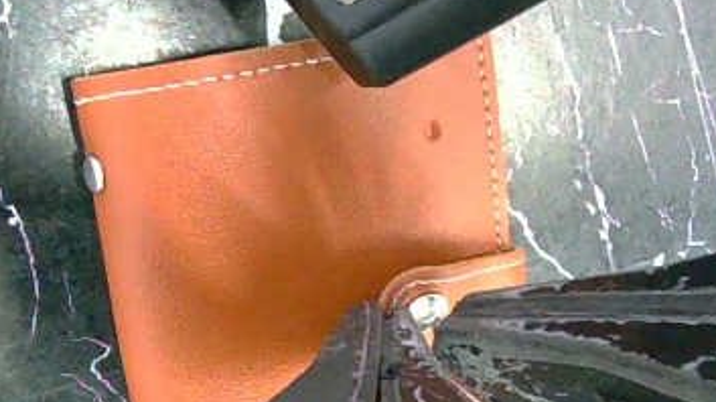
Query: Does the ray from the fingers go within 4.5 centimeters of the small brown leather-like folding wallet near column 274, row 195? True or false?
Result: true
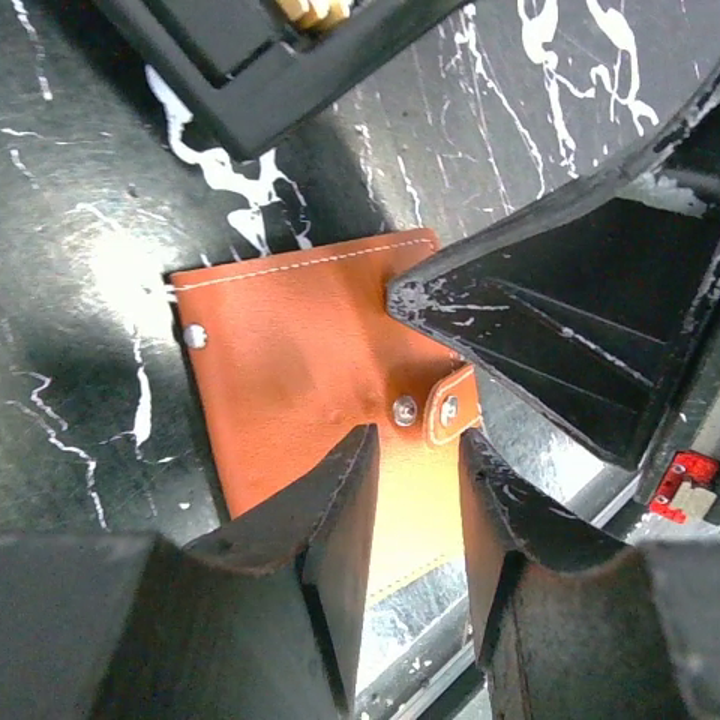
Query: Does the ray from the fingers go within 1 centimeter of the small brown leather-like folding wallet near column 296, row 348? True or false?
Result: false
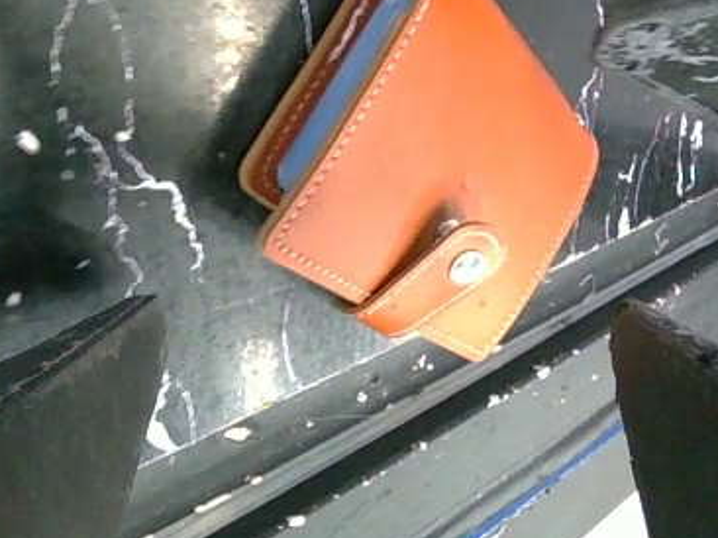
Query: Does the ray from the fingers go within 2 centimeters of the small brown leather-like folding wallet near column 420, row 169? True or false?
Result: true
